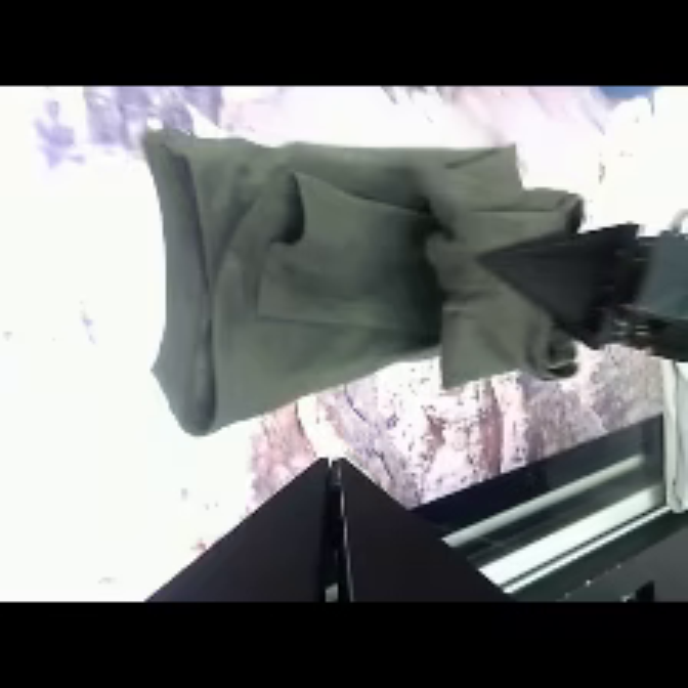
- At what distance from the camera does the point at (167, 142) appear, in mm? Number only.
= 474
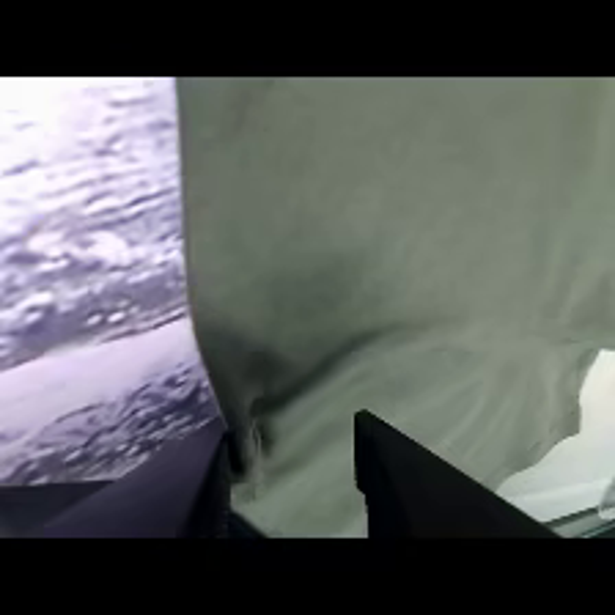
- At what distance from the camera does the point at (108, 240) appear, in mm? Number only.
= 135
